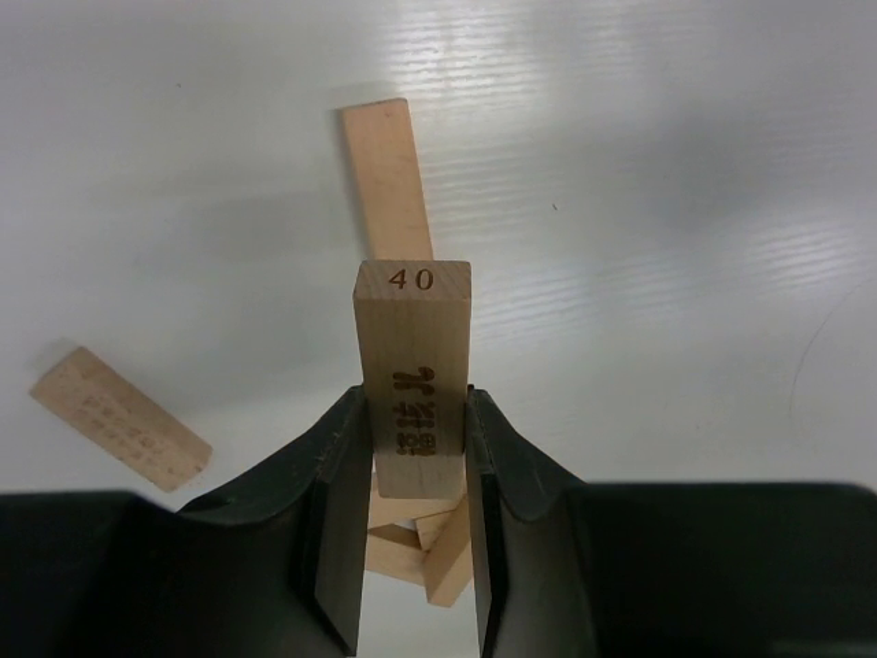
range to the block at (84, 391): 22 centimetres
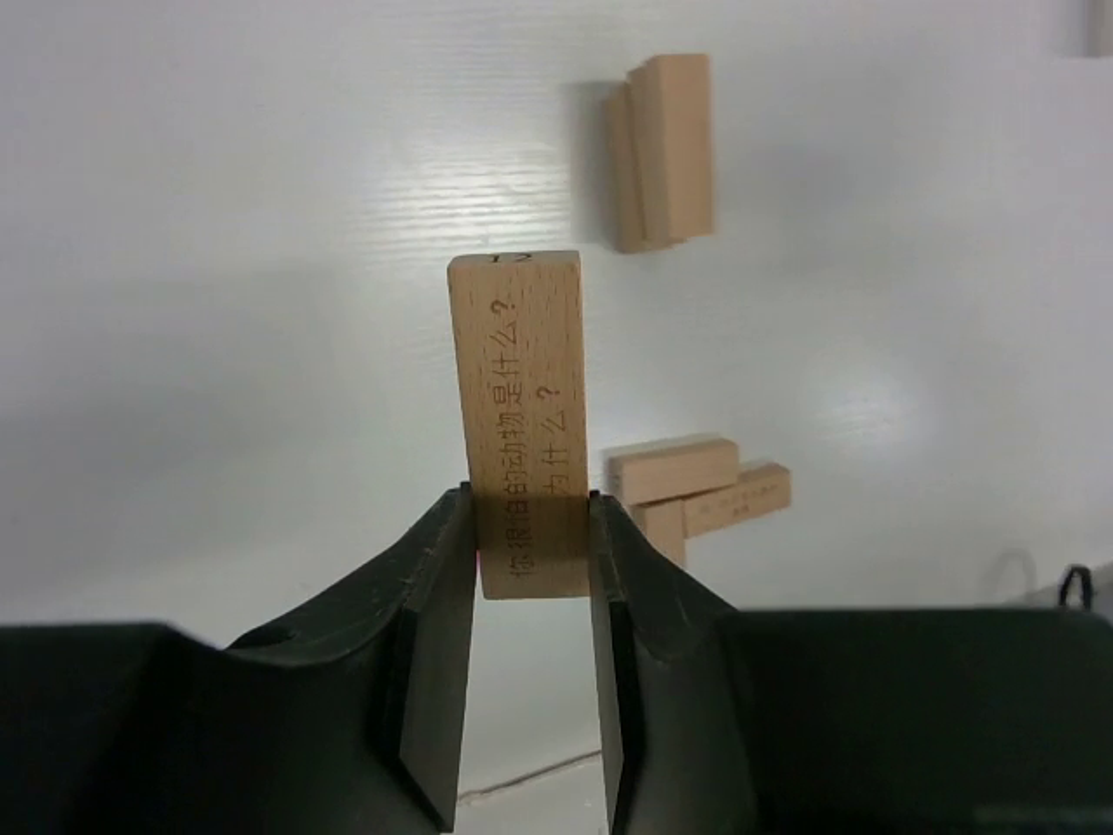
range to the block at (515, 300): 12 centimetres
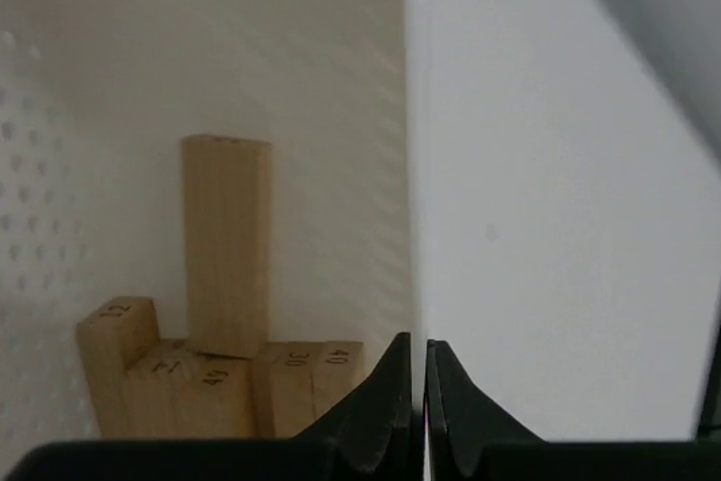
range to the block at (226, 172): 20 centimetres
